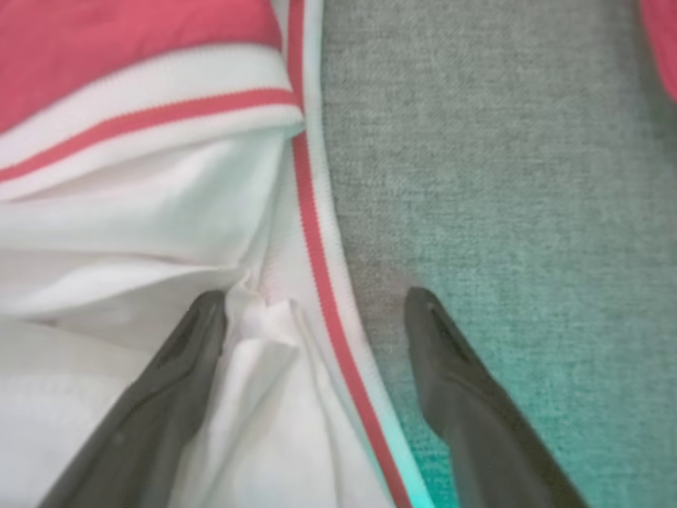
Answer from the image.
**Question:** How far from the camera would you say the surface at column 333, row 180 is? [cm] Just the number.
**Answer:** 10.4

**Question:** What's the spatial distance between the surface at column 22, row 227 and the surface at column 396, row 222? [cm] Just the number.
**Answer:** 7.9

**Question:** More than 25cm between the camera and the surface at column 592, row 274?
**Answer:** no

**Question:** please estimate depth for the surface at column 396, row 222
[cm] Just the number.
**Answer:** 10.3

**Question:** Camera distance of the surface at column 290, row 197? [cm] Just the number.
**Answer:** 10.0

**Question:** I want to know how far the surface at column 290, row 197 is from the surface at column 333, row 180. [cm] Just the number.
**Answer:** 1.1

